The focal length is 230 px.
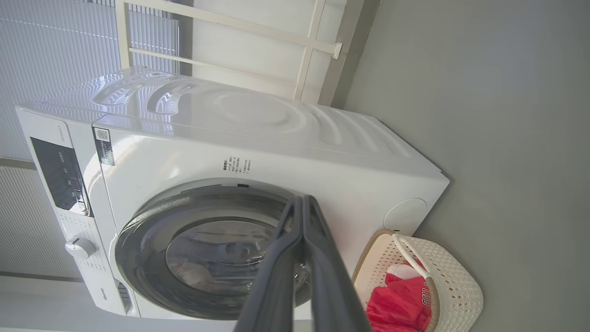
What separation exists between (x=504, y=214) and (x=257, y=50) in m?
1.018

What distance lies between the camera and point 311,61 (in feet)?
3.507

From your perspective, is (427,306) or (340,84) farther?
(340,84)

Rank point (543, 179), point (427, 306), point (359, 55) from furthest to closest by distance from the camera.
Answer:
1. point (359, 55)
2. point (427, 306)
3. point (543, 179)

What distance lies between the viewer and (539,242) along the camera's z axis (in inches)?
12.36

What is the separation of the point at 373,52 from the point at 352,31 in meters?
0.126

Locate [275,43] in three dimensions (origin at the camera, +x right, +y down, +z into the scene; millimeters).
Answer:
(-79, -542, 1001)

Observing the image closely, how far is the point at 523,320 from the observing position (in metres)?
0.310

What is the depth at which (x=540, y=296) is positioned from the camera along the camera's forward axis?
298 mm

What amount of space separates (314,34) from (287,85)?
0.250 metres

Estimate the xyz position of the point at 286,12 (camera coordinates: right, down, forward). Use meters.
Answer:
(-0.027, -0.647, 0.947)

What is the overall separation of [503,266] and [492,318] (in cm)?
8.7

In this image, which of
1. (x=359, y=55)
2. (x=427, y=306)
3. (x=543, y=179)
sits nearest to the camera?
(x=543, y=179)

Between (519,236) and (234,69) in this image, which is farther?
(234,69)

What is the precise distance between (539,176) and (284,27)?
38.79 inches

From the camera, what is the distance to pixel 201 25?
3.122 ft

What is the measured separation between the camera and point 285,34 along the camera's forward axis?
3.180 ft

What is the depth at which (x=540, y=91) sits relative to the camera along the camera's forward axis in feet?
1.102

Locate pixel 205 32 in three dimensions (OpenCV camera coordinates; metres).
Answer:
(-0.380, -0.572, 0.965)

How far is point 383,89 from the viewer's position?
30.33 inches

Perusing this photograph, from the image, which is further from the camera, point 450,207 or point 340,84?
point 340,84

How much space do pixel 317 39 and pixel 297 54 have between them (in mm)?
116

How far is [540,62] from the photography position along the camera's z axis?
341 mm
